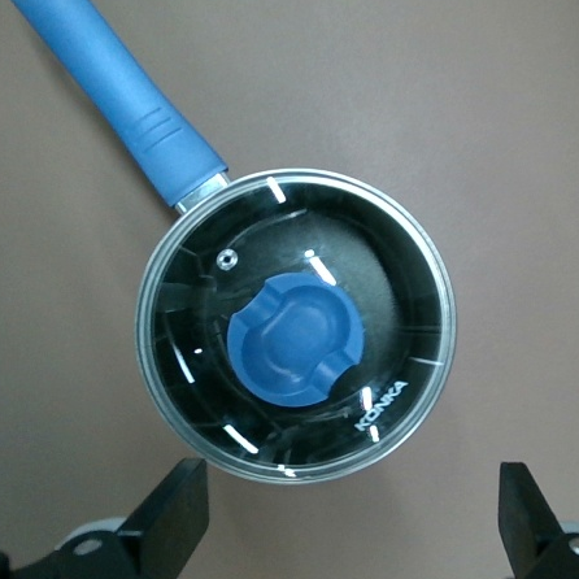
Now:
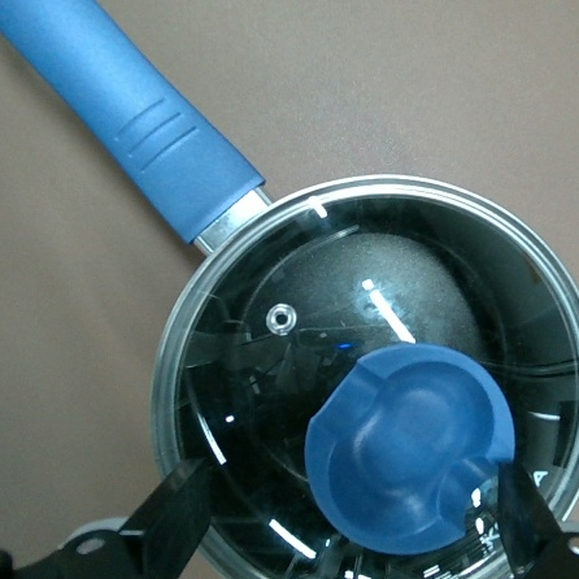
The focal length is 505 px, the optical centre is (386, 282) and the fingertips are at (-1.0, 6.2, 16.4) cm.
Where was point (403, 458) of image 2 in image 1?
[293, 349]
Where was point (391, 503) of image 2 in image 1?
[283, 377]
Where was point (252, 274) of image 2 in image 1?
[220, 238]
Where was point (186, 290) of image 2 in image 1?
[163, 239]
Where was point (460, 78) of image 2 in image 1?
[393, 101]
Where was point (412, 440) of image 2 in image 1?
[299, 338]
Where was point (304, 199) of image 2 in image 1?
[251, 181]
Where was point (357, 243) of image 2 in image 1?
[303, 222]
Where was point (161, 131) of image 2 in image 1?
[157, 129]
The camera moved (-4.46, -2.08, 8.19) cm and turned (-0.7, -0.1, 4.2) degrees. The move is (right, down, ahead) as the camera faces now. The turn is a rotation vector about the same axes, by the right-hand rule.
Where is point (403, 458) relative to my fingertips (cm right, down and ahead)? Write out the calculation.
Match in image 1: (293, 349)
Lens distortion: small
Without the rotation = (293, 349) rotated by (0.7, 0.1, -4.2) degrees = (299, 349)
Disparity in y = 349 - 458 = -109 px
Pixels from centre = 349 - 282 = 67 px
Depth = (focal length × move down - pixels from centre × move ahead) / disparity = (505 × (-2.08) - 67 × 8.19) / (-109) = (-1050.4 - 548.73) / (-109) = -1599.13 / (-109) = 14.7 cm
Right of the camera = (x - centre x) × depth / focal length = (403 - 386) × 14.7 / 505 = 0.5 cm
Down from the camera = (y - centre y) × depth / focal length = (458 - 282) × 14.7 / 505 = 5.1 cm
From the fingertips = (right, down, depth) - fingertips = (0.5, 5.1, 14.7) - (-1.0, 6.2, 16.4) = (1.5, -1.1, -1.7) cm
Is that point where the fingertips would close? maybe
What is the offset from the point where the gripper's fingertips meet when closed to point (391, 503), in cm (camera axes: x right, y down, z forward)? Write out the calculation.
Match in image 1: (283, 377)
Lens distortion: small
Without the rotation = (283, 377) rotated by (0.7, 0.1, -4.2) degrees = (291, 378)
Disparity in y = 378 - 503 = -125 px
Pixels from centre = 378 - 282 = 96 px
Depth = (focal length × move down - pixels from centre × move ahead) / disparity = (505 × (-2.08) - 96 × 8.19) / (-125) = (-1050.4 - 786.24) / (-125) = -1836.64 / (-125) = 14.7 cm
Right of the camera = (x - centre x) × depth / focal length = (391 - 386) × 14.7 / 505 = 0.1 cm
Down from the camera = (y - centre y) × depth / focal length = (503 - 282) × 14.7 / 505 = 6.4 cm
From the fingertips = (right, down, depth) - fingertips = (0.1, 6.4, 14.7) - (-1.0, 6.2, 16.4) = (1.1, 0.2, -1.7) cm
Is that point where the fingertips would close? yes
